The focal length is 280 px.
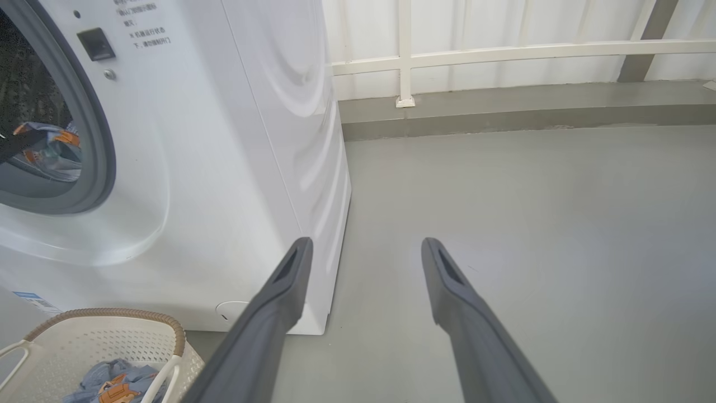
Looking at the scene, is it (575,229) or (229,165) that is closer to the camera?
(229,165)

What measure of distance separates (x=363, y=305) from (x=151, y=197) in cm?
36.9

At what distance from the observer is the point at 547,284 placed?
0.485 metres

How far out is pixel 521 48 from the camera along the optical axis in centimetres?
87.3

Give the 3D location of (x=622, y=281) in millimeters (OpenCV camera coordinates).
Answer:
(467, 140, 466)

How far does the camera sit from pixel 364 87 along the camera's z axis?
1027 mm

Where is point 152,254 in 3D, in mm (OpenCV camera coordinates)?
(-255, 66, 340)

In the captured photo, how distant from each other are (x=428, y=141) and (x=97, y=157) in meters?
0.841

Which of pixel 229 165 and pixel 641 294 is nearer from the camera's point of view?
pixel 229 165

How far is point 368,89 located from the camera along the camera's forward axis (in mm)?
1031

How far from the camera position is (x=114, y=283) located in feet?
1.315

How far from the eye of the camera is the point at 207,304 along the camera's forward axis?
41.5 centimetres

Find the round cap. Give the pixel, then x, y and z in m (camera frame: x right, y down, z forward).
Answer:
(229, 310), at (-0.196, 0.168, 0.419)

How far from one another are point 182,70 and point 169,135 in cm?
6.1

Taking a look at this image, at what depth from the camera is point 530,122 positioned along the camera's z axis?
89.0 cm

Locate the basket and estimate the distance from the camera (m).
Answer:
(111,341), 0.434 m

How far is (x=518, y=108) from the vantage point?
89.5cm

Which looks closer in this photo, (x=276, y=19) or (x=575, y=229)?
(x=276, y=19)

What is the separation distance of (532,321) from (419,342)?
0.185 m
